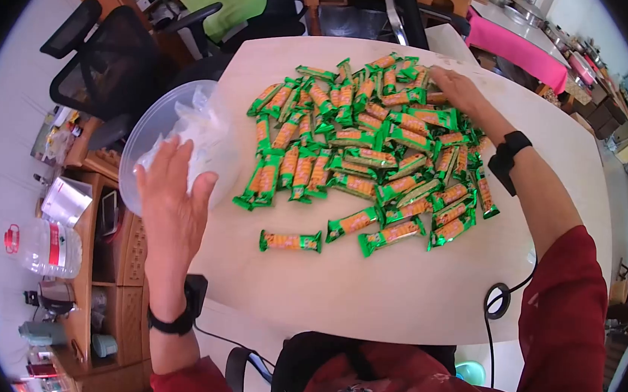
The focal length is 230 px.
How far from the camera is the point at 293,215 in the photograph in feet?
1.090

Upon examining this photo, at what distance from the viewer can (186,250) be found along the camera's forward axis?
20.2 centimetres

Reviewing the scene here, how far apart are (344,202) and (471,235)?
0.678 feet

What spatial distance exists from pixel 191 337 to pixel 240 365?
219mm

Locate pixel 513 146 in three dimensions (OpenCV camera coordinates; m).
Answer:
(0.248, -0.066, 0.203)

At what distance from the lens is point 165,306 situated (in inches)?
7.59

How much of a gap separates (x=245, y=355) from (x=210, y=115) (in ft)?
1.597

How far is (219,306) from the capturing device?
1.119 ft

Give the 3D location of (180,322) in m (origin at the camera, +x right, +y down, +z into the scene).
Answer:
(-0.163, 0.151, 0.214)

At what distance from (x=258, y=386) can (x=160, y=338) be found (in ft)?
3.078

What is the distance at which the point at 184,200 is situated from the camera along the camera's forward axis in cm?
20.5

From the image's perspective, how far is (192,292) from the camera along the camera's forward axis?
25.0 centimetres

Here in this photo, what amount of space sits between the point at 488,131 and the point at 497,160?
0.049 m

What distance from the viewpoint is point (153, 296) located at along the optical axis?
19.2 centimetres

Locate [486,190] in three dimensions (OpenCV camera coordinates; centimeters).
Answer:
(27.6, -1.2, 29.3)

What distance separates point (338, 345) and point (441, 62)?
26.17 inches

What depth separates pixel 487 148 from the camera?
321mm

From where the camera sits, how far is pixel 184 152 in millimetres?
224
